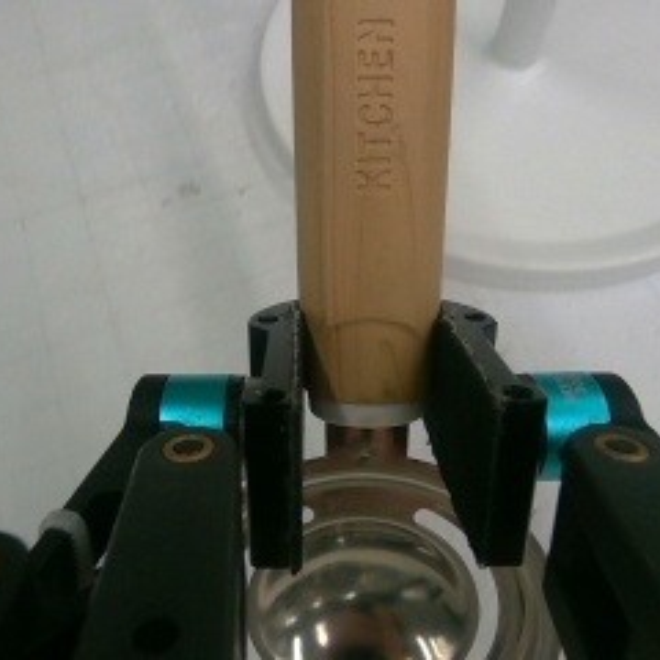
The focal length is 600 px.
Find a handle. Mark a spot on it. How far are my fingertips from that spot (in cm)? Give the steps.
Where the fingertips would meet: at (352, 364), depth ~ 11.2 cm
Handle: at (372, 45), depth ~ 8.5 cm
Ahead = object depth - fingertip depth = 8.5 - 11.2 = -2.7 cm
Right of the fingertips ~ 0.1 cm
Down from the fingertips ~ -4.7 cm
Straight-line distance = sqrt(ahead**2 + right**2 + down**2) = sqrt((-2.7)**2 + 0.1**2 + (-4.7)**2) = 5.4 cm
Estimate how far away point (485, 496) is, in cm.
7.5
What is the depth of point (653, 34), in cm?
24.2
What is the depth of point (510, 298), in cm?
20.5
